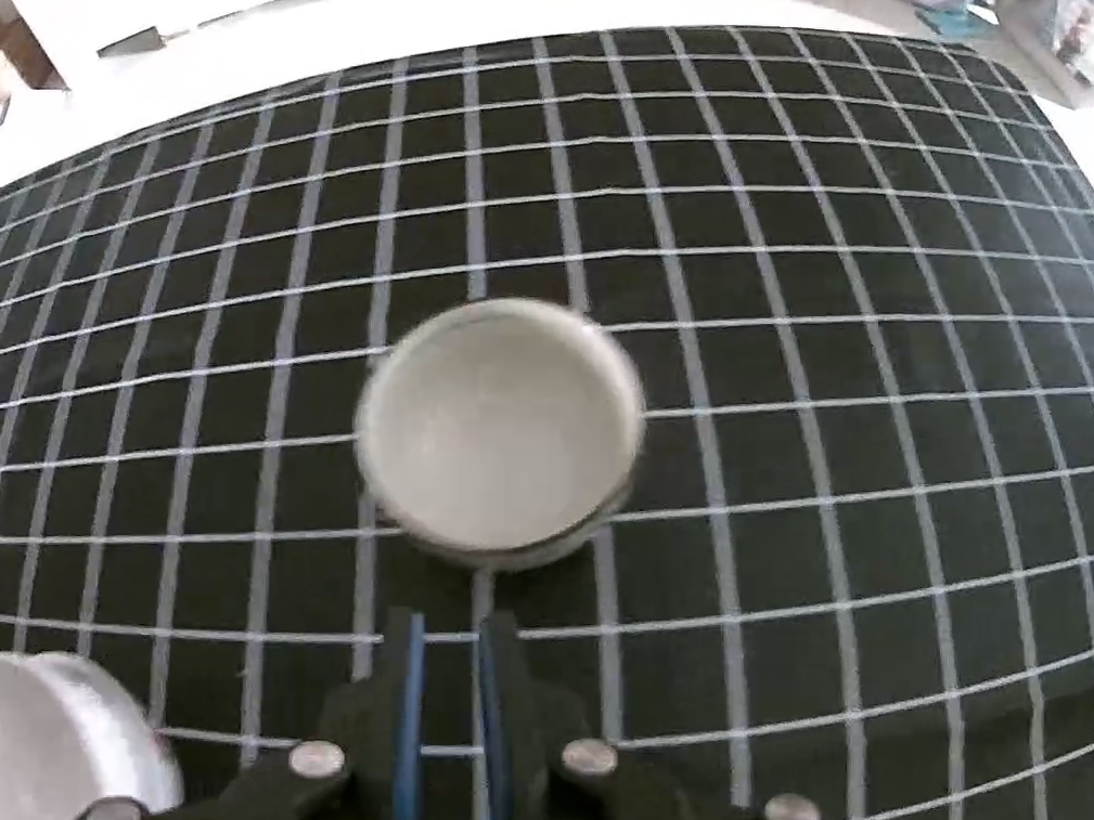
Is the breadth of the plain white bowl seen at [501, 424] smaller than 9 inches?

Yes

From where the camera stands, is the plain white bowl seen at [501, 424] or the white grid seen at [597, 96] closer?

The plain white bowl

